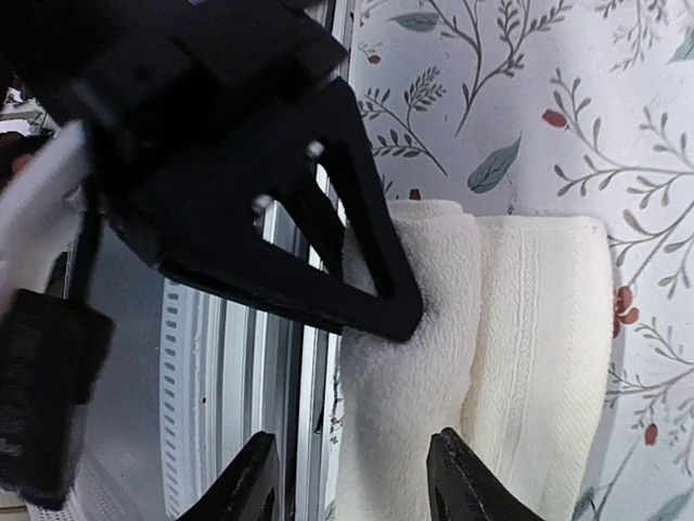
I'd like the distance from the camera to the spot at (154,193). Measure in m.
0.065
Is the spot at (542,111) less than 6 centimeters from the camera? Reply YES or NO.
NO
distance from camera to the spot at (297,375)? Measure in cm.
20.5
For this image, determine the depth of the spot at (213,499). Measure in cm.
6.0
